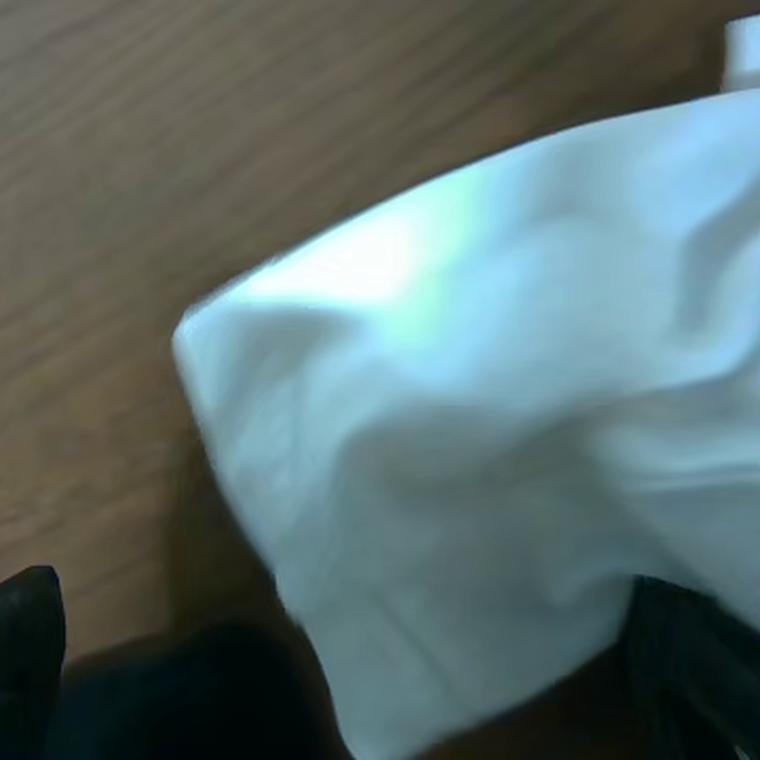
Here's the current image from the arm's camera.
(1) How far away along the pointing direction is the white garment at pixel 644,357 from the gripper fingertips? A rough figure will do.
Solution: 2cm
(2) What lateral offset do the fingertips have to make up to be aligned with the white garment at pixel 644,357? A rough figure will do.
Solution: right by 4cm
